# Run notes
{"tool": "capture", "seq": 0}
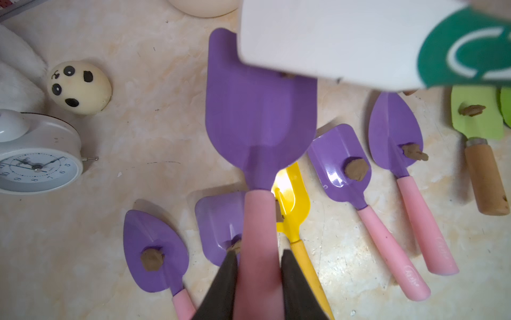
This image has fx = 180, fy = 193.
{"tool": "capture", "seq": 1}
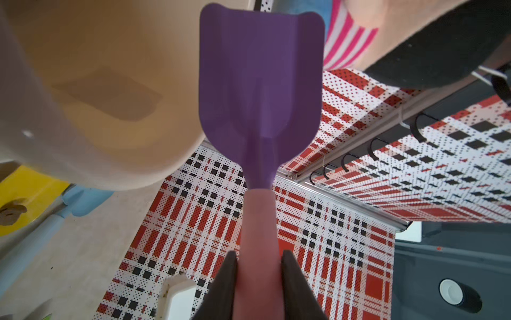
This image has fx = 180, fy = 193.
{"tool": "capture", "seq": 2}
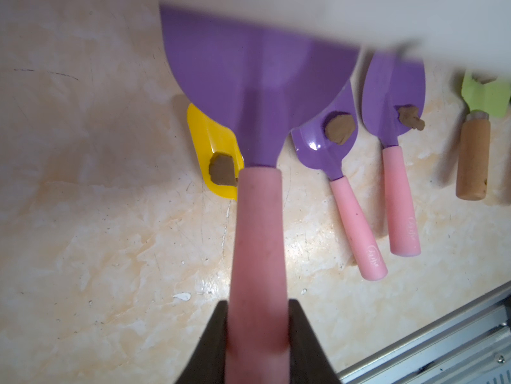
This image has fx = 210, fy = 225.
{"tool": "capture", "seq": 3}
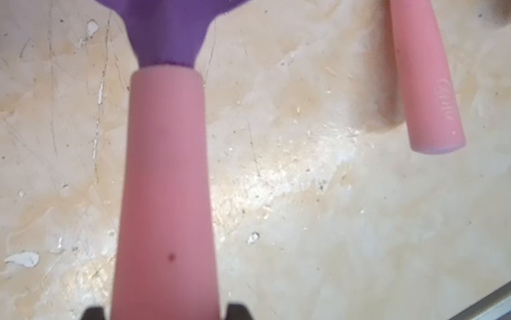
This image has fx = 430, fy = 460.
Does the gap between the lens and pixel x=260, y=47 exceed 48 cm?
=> no
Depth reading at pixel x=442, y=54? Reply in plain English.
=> 25.0 cm from the camera.
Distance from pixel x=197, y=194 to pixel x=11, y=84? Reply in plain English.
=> That's roughly 16.0 cm.
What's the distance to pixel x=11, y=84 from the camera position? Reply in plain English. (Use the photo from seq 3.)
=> Approximately 19.9 cm.
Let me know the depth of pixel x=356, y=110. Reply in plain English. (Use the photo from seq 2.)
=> I'd say 22.3 cm.
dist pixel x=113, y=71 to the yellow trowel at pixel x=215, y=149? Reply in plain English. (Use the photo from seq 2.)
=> approx 10.8 cm
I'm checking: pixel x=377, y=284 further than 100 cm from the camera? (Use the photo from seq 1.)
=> no
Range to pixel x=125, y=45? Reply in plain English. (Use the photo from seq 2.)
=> 18.7 cm, roughly.
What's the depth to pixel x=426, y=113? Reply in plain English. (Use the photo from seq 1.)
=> The camera is 24.2 cm from pixel x=426, y=113.
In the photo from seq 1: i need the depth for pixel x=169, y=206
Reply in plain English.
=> 64.8 cm.
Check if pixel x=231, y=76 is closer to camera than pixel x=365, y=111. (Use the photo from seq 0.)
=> yes
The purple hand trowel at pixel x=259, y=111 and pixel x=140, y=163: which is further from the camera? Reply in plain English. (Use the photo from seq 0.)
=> pixel x=140, y=163
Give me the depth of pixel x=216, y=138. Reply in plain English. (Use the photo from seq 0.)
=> Looks like 11.1 cm.
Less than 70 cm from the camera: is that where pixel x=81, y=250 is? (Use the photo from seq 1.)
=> yes
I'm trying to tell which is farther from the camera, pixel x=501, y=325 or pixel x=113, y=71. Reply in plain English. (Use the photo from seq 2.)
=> My answer is pixel x=501, y=325.
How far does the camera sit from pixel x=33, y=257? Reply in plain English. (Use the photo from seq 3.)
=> The camera is 22.4 cm from pixel x=33, y=257.
